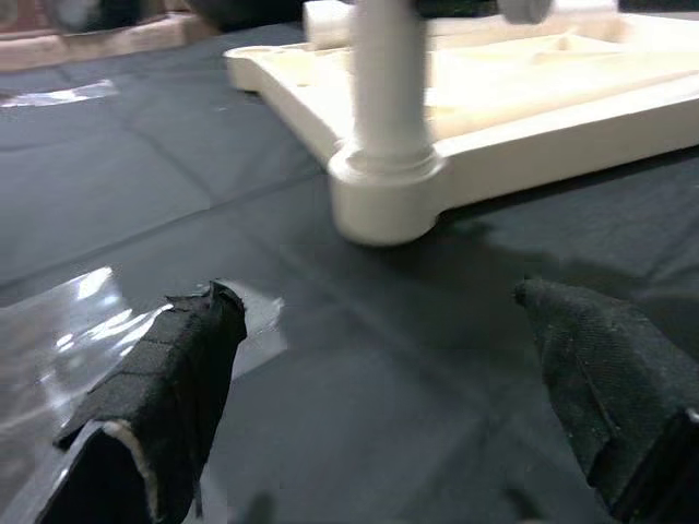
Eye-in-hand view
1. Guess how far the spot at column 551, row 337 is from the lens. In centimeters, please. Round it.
9 cm, roughly.
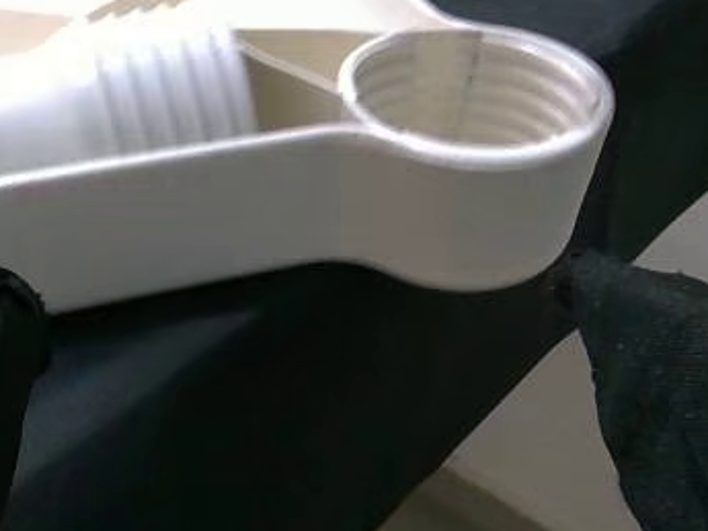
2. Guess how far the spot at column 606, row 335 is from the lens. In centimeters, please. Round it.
10 cm, roughly.
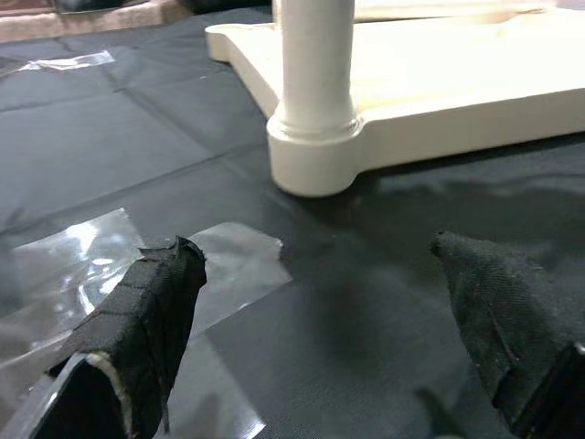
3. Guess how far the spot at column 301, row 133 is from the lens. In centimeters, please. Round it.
19 cm, roughly.
